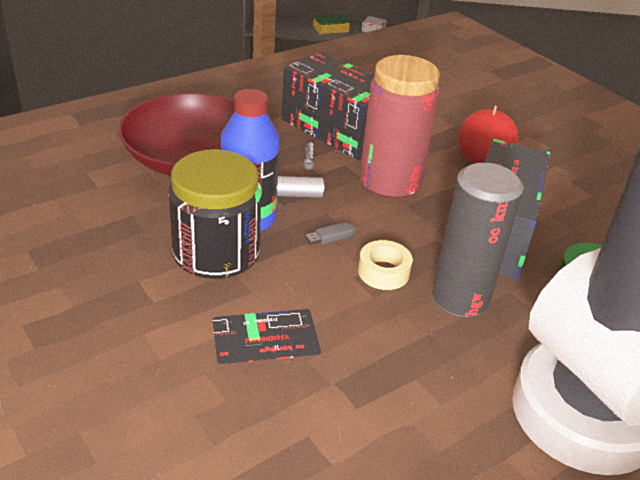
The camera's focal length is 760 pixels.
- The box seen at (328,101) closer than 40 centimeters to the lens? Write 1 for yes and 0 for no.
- 0
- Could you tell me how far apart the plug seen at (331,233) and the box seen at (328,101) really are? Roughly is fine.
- 19 centimeters.
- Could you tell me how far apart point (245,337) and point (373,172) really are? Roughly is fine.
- 25 centimeters.
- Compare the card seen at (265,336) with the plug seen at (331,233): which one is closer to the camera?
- The card.
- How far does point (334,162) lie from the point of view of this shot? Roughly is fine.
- 86 centimeters.
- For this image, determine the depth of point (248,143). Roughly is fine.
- 69 centimeters.
